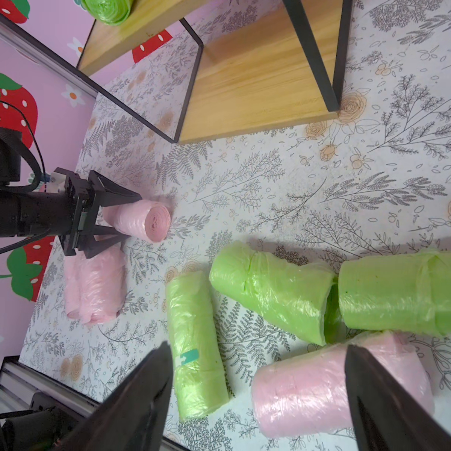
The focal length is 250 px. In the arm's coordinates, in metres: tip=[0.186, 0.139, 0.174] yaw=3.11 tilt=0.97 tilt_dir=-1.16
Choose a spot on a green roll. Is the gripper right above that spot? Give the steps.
Green roll: pixel (194, 343)
Where the gripper would land: (356, 345)
Offset right in the image ≈ -0.158 m
Offset up in the image ≈ -0.002 m
Image right, in the arm's axes = (cos(yaw), sin(yaw)) = (cos(3.11), sin(3.11)) = (-1.000, 0.032)
Image up, in the arm's axes = (-sin(yaw), cos(yaw)) = (-0.032, -1.000)
Move = offset right × image right + offset up × image up = -0.158 × (-1.000, 0.032) + (-0.002) × (-0.032, -1.000) = (0.158, -0.003) m
Target = tip + move = (0.186, 0.139) + (0.158, -0.003) = (0.344, 0.136) m
Length of the move = √(0.158² + (-0.003)²) = 0.158 m
Lined up (within 0.02 m)? 0.158 ≥ 0.02, so no
